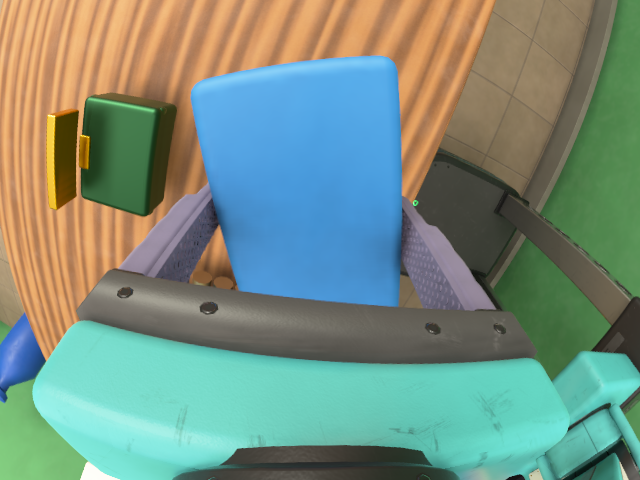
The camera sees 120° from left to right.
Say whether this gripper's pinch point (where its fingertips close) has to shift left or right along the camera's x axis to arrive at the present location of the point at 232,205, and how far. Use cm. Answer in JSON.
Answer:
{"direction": "left", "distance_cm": 3.9}

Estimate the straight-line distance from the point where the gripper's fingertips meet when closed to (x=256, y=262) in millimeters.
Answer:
64

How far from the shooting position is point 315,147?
0.449 ft

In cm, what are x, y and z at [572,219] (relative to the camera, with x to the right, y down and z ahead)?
(110.2, -8.9, 101.7)

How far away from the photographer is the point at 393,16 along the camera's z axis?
354 millimetres

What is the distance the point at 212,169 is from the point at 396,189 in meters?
0.092

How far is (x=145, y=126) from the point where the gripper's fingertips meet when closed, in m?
0.272

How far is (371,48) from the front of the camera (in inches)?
14.95

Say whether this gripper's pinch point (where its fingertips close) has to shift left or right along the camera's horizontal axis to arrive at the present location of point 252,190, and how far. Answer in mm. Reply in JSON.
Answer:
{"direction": "left", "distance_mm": 27}

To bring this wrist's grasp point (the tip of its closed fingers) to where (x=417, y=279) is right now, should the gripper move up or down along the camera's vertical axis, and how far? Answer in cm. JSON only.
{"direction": "down", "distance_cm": 4.8}

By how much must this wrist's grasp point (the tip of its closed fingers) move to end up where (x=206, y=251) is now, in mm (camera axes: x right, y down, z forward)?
(-204, 49, 333)

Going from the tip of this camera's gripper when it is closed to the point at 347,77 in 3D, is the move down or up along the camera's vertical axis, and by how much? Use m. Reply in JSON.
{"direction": "up", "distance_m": 0.044}

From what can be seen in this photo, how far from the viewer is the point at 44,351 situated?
72.8 centimetres

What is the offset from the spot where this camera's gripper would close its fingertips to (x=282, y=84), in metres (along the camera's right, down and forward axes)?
(-0.011, -0.041, -0.084)

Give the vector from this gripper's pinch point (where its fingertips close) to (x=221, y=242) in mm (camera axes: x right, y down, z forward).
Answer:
(-171, 32, 324)

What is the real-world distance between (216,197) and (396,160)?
0.091 meters

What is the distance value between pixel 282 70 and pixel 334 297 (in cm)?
12.7

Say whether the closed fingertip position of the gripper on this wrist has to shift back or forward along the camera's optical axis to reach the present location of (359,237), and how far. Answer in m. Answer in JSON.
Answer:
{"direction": "back", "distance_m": 0.046}

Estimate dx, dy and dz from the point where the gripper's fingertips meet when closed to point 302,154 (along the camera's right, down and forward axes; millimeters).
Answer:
(-2, -12, -68)

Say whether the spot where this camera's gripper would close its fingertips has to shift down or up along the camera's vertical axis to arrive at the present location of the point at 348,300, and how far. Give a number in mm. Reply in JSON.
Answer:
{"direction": "down", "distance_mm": 64}
